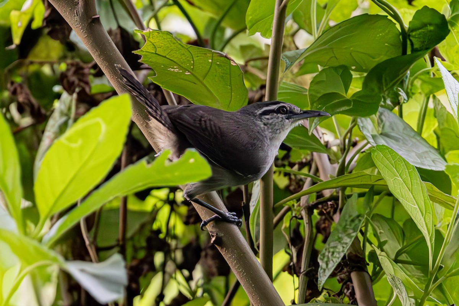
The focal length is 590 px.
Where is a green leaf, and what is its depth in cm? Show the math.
Position in the image: (135, 184)
Endpoints: (44, 236), (201, 157)
Size in the image = √((201 - 44)² + (236 - 157)²) = 176 px
Physical size ≈ 9.5 cm
Distance = focal length · physical size / size in the image = 590 · 9.5 / 176 = 31.8 cm
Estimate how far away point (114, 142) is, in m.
0.307
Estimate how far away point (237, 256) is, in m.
0.458
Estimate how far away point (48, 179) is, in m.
0.313
